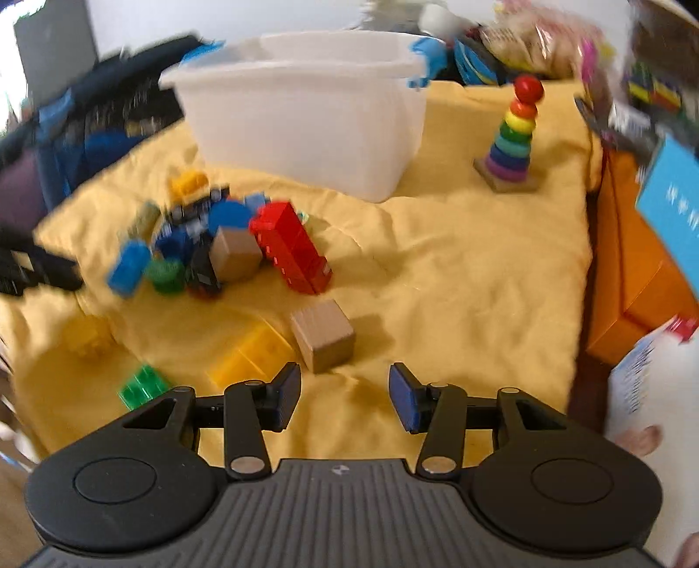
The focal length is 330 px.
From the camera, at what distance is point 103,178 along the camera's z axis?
0.343m

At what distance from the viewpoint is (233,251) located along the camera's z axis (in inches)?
8.22

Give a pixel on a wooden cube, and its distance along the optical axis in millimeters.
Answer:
(323, 334), 173 millimeters

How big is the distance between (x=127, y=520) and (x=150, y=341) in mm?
191

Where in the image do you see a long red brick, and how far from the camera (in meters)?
[293,251], 0.190 meters

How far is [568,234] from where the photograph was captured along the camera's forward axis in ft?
0.778

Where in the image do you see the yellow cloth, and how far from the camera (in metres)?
(459, 271), 0.222 metres

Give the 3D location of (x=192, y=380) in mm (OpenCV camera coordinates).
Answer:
(-97, 51, 183)

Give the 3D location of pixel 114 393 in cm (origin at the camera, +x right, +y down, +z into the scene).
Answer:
(-16.2, 6.6, 17.6)

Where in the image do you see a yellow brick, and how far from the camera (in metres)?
(251, 356), 0.180 metres

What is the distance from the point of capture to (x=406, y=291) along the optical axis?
0.705ft

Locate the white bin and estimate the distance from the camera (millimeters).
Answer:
(302, 127), 237 millimeters

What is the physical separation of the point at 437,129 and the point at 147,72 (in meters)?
0.560

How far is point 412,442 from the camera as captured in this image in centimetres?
15.8

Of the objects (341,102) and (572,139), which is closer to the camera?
(341,102)

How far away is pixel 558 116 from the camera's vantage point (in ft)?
0.959

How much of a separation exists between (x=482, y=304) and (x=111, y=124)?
1.213 metres

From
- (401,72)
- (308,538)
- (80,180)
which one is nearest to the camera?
(308,538)

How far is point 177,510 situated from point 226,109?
0.302 meters

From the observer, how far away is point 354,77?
0.175 m

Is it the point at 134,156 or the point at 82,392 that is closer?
the point at 82,392

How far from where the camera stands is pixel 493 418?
3.22 inches
